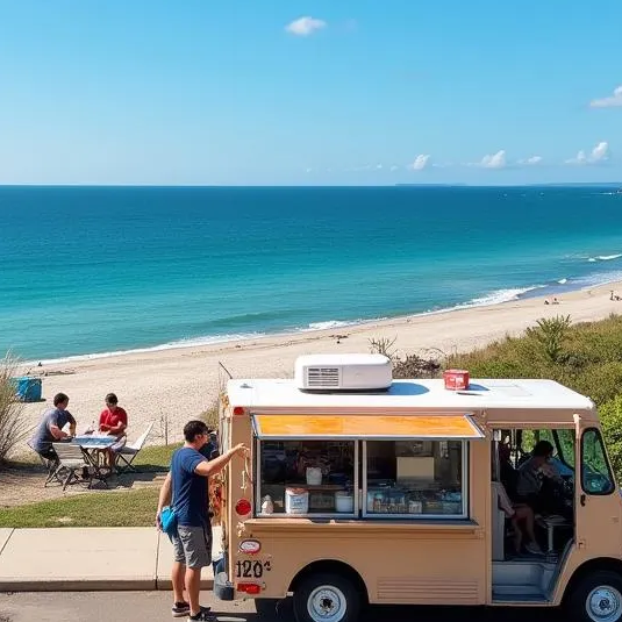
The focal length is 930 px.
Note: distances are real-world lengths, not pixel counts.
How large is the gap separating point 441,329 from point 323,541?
3579cm

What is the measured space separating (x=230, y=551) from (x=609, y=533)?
120 inches

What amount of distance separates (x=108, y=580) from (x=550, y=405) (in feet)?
14.2

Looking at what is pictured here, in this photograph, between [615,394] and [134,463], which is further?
[615,394]

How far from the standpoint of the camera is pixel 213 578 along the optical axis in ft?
28.9

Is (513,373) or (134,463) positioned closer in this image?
(134,463)

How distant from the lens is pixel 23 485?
13291 millimetres

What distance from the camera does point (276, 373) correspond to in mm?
31313

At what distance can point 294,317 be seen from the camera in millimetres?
48941

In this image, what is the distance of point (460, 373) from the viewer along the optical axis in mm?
8166

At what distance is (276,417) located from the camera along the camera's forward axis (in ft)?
24.8

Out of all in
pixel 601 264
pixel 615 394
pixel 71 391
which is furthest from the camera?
pixel 601 264

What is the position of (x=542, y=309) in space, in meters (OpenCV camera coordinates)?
(12.03, -0.13, 50.51)

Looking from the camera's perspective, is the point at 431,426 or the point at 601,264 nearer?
the point at 431,426

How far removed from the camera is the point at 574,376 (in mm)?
20015

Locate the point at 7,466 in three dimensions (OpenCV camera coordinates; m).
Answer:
(-4.65, 2.39, 14.17)

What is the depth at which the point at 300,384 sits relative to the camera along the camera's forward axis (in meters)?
8.18

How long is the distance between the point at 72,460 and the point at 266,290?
46942 millimetres

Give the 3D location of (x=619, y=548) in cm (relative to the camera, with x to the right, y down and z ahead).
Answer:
(245, 188, 797)

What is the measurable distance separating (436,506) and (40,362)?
30702 millimetres

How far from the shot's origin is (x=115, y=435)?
1455cm

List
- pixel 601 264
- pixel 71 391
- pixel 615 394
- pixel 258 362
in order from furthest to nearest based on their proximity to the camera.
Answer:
pixel 601 264 → pixel 258 362 → pixel 71 391 → pixel 615 394

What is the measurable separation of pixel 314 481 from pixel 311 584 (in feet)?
2.75
